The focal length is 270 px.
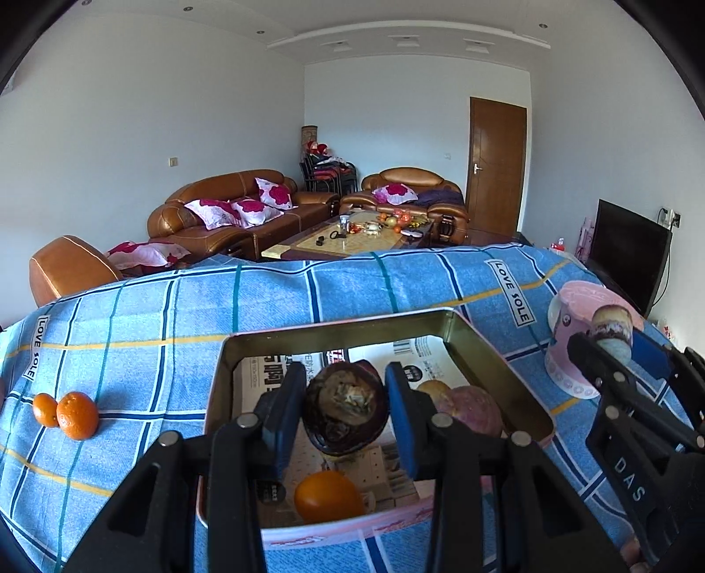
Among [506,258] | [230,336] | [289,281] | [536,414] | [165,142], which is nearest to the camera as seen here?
[536,414]

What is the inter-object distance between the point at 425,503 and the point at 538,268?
0.35 metres

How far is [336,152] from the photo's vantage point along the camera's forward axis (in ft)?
12.43

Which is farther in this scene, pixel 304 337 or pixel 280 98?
pixel 280 98

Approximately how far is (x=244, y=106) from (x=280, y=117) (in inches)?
30.49

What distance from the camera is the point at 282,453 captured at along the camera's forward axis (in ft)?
0.22

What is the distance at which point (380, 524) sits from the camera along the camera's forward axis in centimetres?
9.2

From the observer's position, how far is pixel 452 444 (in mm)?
63

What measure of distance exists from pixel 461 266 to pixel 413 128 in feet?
13.10

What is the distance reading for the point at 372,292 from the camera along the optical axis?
0.27 metres

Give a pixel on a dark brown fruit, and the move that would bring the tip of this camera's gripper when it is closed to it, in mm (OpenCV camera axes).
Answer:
[346, 412], offset (1, 6, -37)

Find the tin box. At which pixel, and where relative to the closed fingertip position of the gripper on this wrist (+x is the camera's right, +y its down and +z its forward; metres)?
(494, 356), offset (0.112, 0.006, 0.046)

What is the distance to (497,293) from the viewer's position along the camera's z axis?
0.28 m

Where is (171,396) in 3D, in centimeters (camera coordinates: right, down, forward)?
(-15.0, 8.2, 18.9)

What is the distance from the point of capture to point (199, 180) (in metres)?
2.19

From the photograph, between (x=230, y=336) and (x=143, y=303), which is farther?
(x=143, y=303)

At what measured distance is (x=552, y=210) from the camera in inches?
94.65

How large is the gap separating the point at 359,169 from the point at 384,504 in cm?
427.4

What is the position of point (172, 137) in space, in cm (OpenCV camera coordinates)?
(-163.0, -155.5, 181.2)

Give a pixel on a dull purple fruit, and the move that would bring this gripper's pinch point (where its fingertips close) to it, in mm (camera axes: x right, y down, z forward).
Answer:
(474, 410), offset (74, 27, 1)
